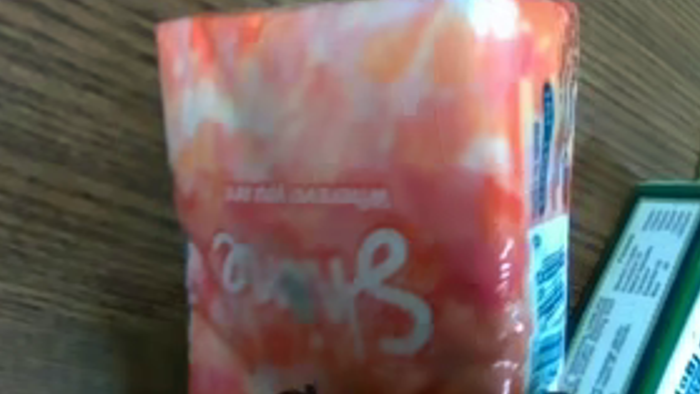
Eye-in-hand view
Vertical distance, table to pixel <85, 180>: 0.0in.
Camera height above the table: 4.6in.
